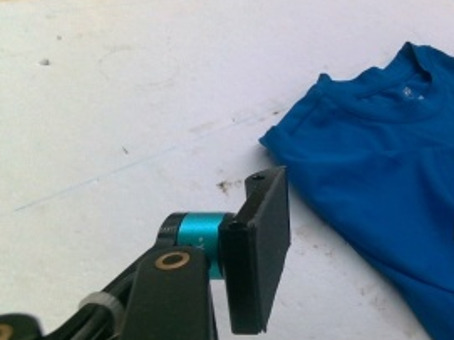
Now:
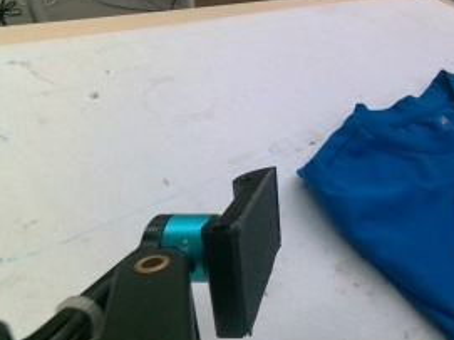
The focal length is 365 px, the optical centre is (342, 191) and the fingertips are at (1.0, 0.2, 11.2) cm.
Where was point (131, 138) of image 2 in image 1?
[87, 106]
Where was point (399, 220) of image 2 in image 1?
[359, 185]
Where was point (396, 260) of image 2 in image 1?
[354, 223]
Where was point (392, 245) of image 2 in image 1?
[351, 208]
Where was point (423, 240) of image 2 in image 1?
[381, 204]
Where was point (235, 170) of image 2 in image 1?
[197, 138]
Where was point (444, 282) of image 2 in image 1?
[400, 242]
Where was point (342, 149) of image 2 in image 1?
[305, 118]
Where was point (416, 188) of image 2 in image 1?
[377, 156]
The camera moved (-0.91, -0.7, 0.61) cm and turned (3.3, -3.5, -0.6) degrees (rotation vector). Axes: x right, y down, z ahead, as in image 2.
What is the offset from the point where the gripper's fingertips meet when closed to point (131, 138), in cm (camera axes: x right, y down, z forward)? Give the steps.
Match in image 1: (87, 106)
Lens distortion: small
Corrected for the turn = (87, 106) rotated by (-3.3, 3.5, 0.6) degrees = (122, 128)
Parallax in y = 128 − 138 = -10 px
Pixels from centre = 128 − 191 = -63 px
Depth = (focal length × move down − pixels from centre × move ahead) / parallax = (365 × (-0.7) − (-63) × 0.61) / (-10) = (-255.5 − (-38.43)) / (-10) = -217.07 / (-10) = 21.7 cm
Right of the camera = (x − centre x) × depth / focal length = (131 − 342) × 21.7 / 365 = -12.5 cm
Down from the camera = (y − centre y) × depth / focal length = (138 − 191) × 21.7 / 365 = -3.2 cm
Offset = (right, down, depth) − fingertips = (-12.5, -3.2, 21.7) − (1.0, 0.2, 11.2) = (-13.5, -3.4, 10.5) cm
Would closing now pinch that exact spot? no
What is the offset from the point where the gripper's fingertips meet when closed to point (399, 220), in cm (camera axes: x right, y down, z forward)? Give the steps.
Match in image 1: (359, 185)
Lens distortion: small
Corrected for the turn = (359, 185) rotated by (-3.3, 3.5, 0.6) degrees = (381, 206)
Parallax in x = 381 − 399 = -18 px
Pixels from centre = 381 − 342 = 39 px
Depth = (focal length × move right − pixels from centre × move ahead) / parallax = (365 × (-0.91) − 39 × 0.61) / (-18) = (-332.15 − 23.79) / (-18) = -355.94 / (-18) = 19.8 cm
Right of the camera = (x − centre x) × depth / focal length = (399 − 342) × 19.8 / 365 = 3.1 cm
Down from the camera = (y − centre y) × depth / focal length = (220 − 191) × 19.8 / 365 = 1.6 cm
Offset = (right, down, depth) − fingertips = (3.1, 1.6, 19.8) − (1.0, 0.2, 11.2) = (2.1, 1.4, 8.6) cm
Would closing now pinch that exact spot? no
